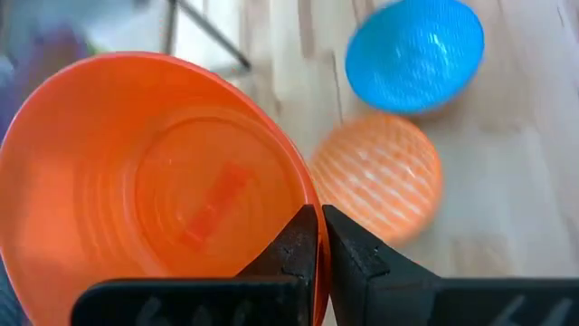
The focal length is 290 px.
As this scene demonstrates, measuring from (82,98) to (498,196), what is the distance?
1.021ft

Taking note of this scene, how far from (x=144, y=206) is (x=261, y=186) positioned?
66mm

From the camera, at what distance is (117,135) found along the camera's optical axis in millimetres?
140

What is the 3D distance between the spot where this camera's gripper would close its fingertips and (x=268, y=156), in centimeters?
3.7

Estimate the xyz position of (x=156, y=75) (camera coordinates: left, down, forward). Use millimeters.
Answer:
(54, -36, 117)

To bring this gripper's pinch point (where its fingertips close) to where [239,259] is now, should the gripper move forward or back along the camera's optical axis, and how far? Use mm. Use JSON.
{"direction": "forward", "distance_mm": 30}

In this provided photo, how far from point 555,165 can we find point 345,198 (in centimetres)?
18.1

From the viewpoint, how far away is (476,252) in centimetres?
25.9

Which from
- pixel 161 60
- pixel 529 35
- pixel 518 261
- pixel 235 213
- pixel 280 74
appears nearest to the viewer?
pixel 161 60

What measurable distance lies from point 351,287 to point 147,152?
0.121m

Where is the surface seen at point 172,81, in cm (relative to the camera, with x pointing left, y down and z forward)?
(4.8, -3.4, 11.8)

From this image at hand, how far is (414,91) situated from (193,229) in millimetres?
228

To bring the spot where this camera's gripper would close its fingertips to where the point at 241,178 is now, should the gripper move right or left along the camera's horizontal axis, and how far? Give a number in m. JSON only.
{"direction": "left", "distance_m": 0.034}

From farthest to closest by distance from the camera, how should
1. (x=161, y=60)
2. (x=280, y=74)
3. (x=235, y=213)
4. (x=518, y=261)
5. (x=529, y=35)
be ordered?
(x=280, y=74) > (x=529, y=35) > (x=518, y=261) > (x=235, y=213) > (x=161, y=60)

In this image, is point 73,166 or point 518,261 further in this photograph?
point 518,261

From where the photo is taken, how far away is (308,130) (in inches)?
13.99

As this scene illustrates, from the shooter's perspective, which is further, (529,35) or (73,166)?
(529,35)

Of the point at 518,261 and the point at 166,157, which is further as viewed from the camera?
the point at 518,261

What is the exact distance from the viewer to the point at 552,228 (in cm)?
24.0

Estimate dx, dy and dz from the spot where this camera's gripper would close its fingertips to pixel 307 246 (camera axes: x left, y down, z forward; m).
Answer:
(0.006, 0.001, -0.038)

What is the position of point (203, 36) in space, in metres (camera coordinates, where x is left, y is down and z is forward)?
(0.145, -0.212, 0.477)

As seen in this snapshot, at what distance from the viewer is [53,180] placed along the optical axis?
0.448 ft

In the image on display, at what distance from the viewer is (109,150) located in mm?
143

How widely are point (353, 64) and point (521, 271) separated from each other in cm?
23.4

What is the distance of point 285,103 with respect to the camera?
0.378 meters

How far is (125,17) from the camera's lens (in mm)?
310

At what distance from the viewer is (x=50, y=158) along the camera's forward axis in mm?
133
